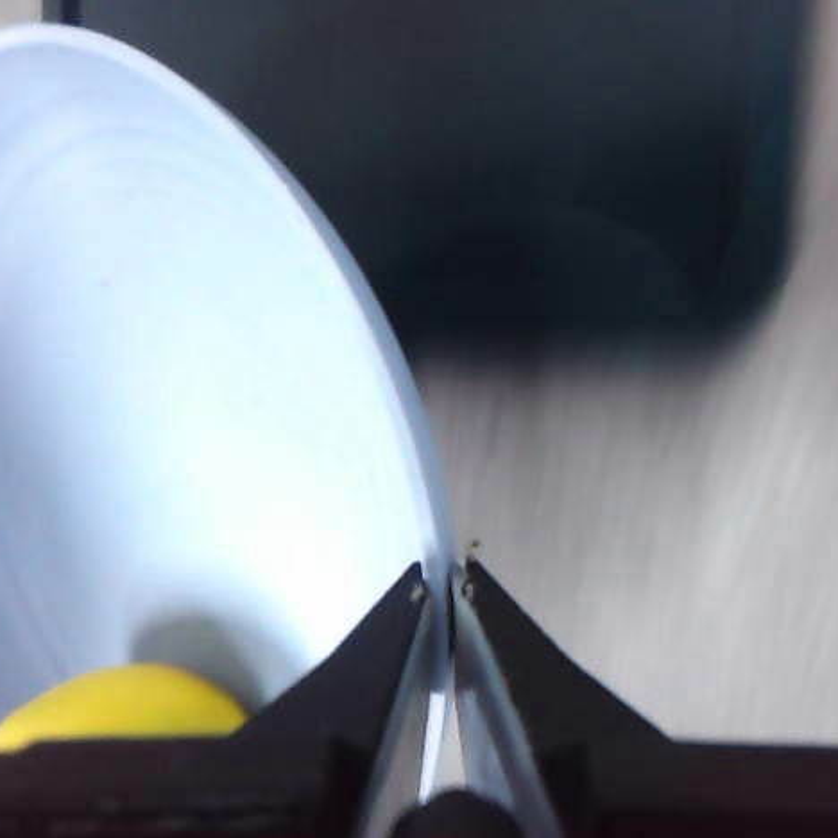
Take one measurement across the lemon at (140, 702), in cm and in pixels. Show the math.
Real span ~ 4.8 cm
Edge pixels: (12, 714), (231, 695)
Span in pixels = sqrt((231 - 12)**2 + (714 - 695)**2) = 220 px
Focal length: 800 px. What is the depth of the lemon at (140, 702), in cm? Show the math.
Depth = focal length * real span / span in pixels = 800 * 4.8 / 220 = 17.5 cm
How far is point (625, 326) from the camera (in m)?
0.202
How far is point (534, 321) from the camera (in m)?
0.215
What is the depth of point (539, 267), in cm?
21.4
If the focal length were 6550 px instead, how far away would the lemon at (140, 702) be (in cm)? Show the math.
Depth = focal length * real span / span in pixels = 6550 * 4.8 / 220 = 142.9 cm
